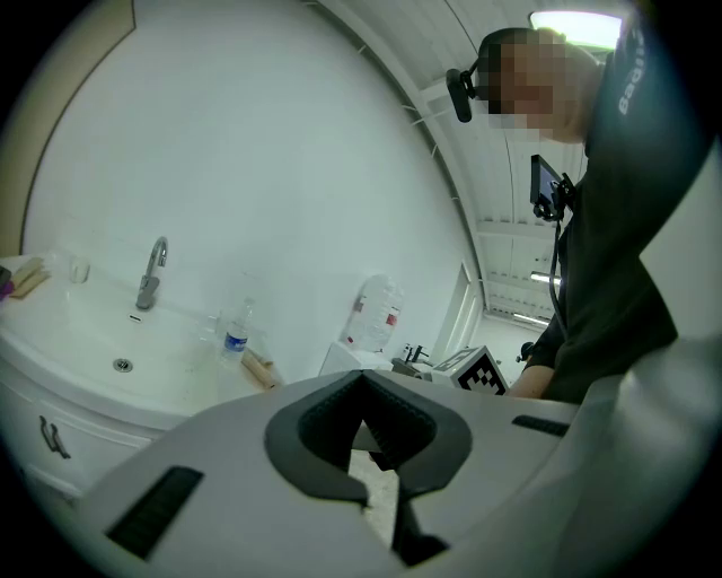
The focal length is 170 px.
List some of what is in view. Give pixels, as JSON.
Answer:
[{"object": "sink", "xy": [102, 338]}]

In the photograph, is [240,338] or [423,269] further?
[423,269]

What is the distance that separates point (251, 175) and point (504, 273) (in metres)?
4.404

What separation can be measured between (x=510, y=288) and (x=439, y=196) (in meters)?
3.221

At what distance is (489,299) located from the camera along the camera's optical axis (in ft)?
13.064

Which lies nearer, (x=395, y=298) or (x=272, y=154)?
(x=272, y=154)

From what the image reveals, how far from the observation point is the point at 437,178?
1.509 metres

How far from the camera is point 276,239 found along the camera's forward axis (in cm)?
68.6

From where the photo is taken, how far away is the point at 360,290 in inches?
42.47

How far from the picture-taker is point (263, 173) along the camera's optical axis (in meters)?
0.573

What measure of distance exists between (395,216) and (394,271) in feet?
1.353

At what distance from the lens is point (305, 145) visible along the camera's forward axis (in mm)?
649

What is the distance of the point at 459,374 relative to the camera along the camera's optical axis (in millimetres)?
144

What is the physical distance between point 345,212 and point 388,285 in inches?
18.72

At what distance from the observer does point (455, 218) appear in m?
1.988

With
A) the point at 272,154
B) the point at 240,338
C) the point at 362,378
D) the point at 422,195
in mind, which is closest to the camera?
the point at 362,378

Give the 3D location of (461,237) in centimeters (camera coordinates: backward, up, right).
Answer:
(-228.4, 77.4, 150.9)

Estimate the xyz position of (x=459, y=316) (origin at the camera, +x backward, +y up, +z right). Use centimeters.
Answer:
(-326.1, -57.9, 206.1)
